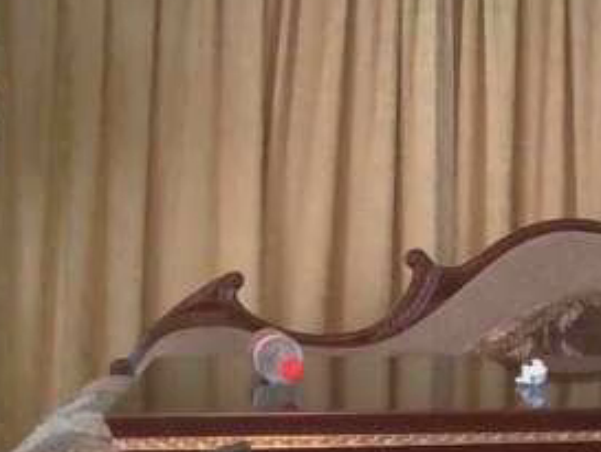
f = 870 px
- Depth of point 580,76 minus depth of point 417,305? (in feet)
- It's 2 ft farther away.
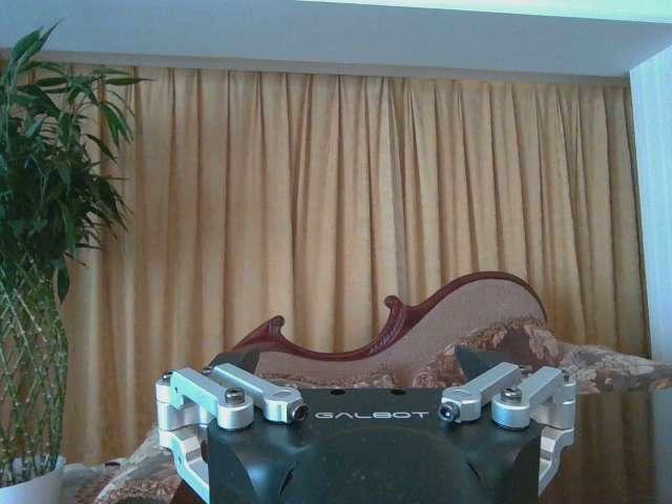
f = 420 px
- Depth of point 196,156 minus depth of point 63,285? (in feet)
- It's 2 ft farther away.
